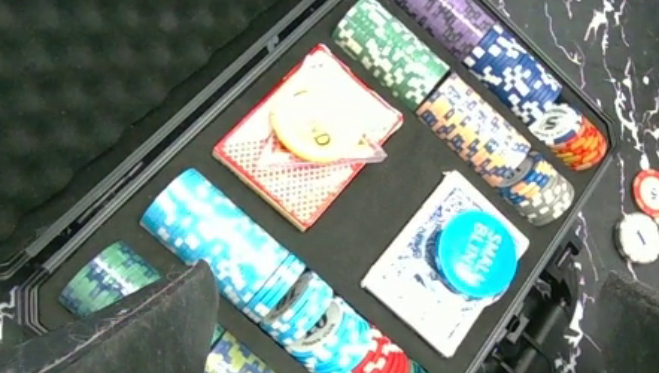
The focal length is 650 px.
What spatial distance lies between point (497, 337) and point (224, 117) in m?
0.198

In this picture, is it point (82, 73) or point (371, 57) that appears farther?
point (371, 57)

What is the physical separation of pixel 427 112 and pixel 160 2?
0.159m

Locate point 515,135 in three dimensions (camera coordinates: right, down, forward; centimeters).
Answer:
(11.5, -3.2, 38.7)

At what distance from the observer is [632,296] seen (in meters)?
0.118

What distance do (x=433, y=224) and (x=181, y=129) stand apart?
0.484 feet

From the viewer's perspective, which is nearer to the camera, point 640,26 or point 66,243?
point 66,243

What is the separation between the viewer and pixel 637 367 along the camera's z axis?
115 millimetres

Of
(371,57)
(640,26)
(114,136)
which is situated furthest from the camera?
(640,26)

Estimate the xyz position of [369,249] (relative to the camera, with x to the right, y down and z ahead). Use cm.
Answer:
(2.3, 3.5, 36.0)

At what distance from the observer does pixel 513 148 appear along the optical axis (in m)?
0.381

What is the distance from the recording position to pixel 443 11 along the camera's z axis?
39.9cm

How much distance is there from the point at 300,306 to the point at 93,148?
13.1 centimetres

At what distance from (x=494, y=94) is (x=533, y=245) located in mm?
100

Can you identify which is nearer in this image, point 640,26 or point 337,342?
point 337,342

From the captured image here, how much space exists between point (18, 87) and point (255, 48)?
0.120 meters

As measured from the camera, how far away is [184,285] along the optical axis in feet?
0.439

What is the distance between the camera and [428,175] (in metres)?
0.382

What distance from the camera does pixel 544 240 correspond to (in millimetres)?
392

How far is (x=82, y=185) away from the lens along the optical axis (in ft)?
1.092

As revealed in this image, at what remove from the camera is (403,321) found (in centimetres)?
35.1

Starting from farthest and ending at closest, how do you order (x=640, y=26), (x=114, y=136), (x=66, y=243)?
(x=640, y=26) → (x=114, y=136) → (x=66, y=243)

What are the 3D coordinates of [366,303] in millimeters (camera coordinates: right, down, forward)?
(21, 64, 352)
